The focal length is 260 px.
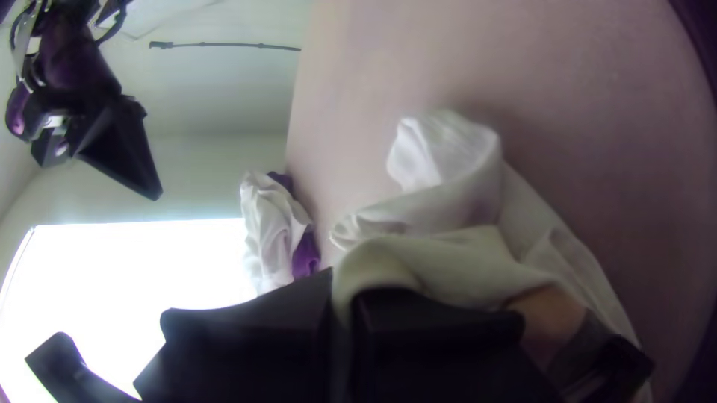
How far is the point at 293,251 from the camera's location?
35.3cm

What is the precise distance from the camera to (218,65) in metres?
0.872

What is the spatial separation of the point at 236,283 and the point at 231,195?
371mm

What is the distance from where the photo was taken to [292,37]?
2.879 ft

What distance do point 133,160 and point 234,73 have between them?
3.223ft

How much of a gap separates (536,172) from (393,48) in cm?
14.2

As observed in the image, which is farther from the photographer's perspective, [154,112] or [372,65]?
[154,112]

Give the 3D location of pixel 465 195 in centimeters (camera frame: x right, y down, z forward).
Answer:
(5.3, -0.5, 10.0)

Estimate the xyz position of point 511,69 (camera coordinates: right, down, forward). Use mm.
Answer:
(81, -65, 89)

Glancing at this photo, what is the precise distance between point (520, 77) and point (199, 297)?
2.678 ft

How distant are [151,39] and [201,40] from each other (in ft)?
0.724

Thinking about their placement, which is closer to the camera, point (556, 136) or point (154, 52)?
point (556, 136)

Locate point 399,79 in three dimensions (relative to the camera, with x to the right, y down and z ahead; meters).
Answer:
(0.043, -0.093, 0.168)

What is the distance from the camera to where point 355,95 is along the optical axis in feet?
0.745

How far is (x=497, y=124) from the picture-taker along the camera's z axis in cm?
10.4

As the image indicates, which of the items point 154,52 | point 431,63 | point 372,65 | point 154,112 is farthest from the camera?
point 154,112

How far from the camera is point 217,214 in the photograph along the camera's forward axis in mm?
879

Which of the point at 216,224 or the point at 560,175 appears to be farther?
the point at 216,224

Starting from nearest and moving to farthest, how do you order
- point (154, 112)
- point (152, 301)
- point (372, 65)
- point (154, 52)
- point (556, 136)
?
point (556, 136)
point (372, 65)
point (152, 301)
point (154, 52)
point (154, 112)

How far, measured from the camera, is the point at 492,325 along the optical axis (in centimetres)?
3.8

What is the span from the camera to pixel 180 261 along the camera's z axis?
2.363ft

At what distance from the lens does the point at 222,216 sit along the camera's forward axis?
88.1cm

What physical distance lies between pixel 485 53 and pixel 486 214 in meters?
0.084
